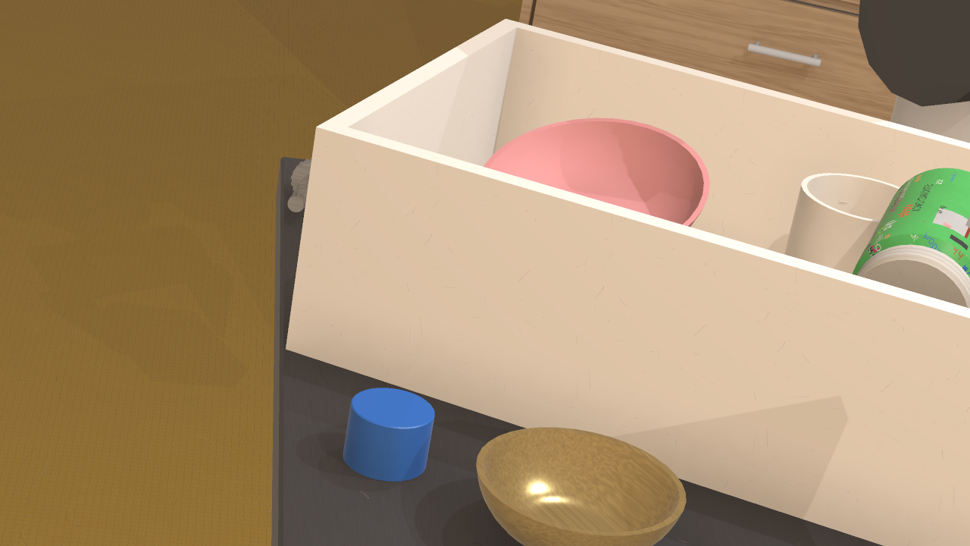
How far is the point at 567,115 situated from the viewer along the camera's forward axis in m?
1.18

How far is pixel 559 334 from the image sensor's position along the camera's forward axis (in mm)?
948

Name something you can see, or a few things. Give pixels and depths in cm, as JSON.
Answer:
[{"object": "cylinder", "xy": [388, 434], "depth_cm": 89.1}]

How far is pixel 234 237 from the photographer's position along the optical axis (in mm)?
2979

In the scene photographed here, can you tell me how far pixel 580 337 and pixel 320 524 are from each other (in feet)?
0.54

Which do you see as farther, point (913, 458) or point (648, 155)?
point (648, 155)

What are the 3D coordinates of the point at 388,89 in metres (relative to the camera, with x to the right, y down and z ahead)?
(-0.050, -0.095, 1.031)

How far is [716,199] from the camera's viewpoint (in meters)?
1.16

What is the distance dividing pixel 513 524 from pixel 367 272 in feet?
0.61

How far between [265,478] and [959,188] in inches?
58.35

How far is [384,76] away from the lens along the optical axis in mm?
3805

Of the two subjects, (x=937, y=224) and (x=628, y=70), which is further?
(x=628, y=70)

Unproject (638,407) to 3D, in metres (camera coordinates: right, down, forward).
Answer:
(0.073, 0.064, 0.945)

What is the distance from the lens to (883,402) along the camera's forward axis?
899 mm

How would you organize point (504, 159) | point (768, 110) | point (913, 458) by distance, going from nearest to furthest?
point (913, 458)
point (504, 159)
point (768, 110)

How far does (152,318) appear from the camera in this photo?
268.2cm

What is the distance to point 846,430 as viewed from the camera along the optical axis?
2.986ft

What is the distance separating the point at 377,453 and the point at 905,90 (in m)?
0.44
